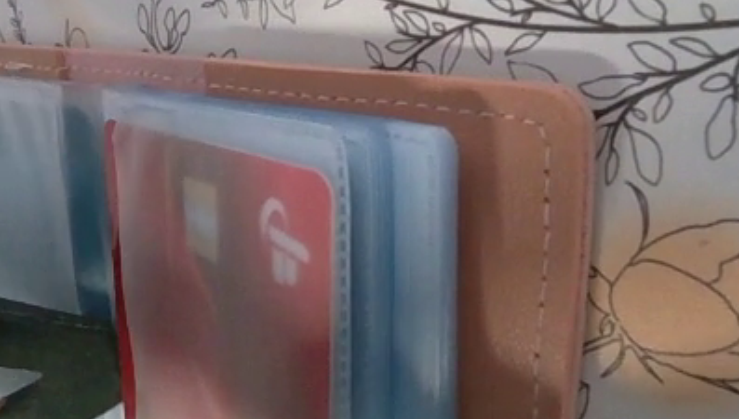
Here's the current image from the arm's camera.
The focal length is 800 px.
Give me the range from the camera to the surface at (280, 62).
About 4.4 inches.
In this image, is the surface at (129, 352) over 10 inches away from the camera?
No.
Determine whether the surface at (643, 166) or the surface at (175, 231) is closer to the camera.
The surface at (643, 166).
Give the depth of the surface at (615, 62) relative to the camera.
About 3.2 inches.
Report the point-to-point distance between the surface at (659, 172) and the surface at (175, 231).
About 2.6 inches.
